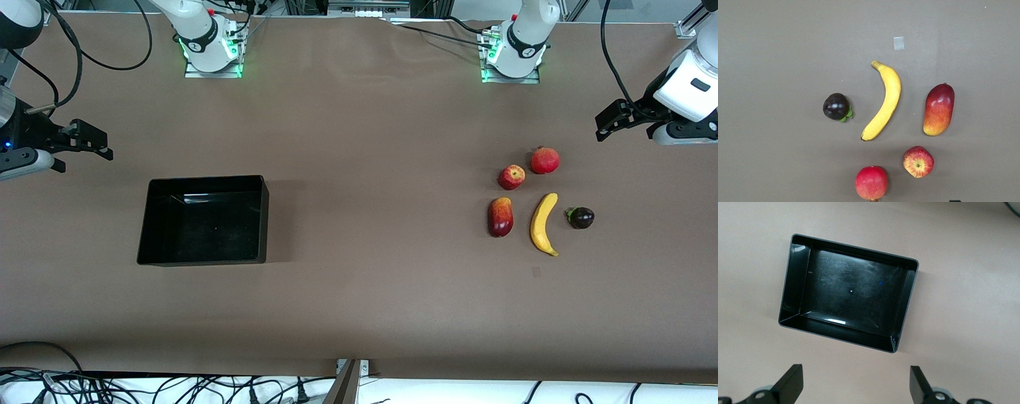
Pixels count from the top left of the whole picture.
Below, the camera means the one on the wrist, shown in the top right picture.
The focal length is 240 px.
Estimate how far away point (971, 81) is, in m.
0.565
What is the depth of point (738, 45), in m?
0.584
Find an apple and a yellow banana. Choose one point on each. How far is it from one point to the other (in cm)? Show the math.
Apple: pixel (918, 162), depth ≈ 53.3 cm
Yellow banana: pixel (886, 102), depth ≈ 54.8 cm
Gap across the image ≈ 15.1 cm
Depth gap = 54.8 − 53.3 = 1.5 cm
Distance = √(gap across the image² + depth gap²) = √(15.1² + 1.5²) = 15.2 cm
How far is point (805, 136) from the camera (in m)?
0.601
